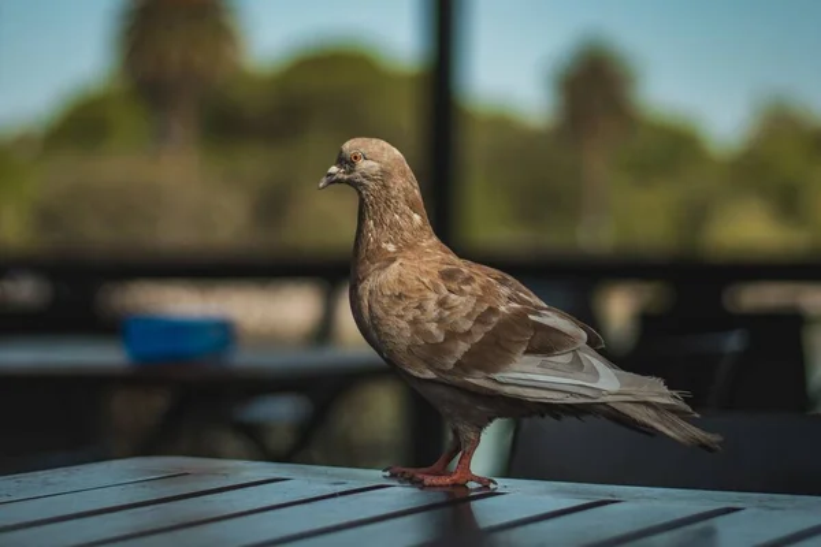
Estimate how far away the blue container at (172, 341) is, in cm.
294.9
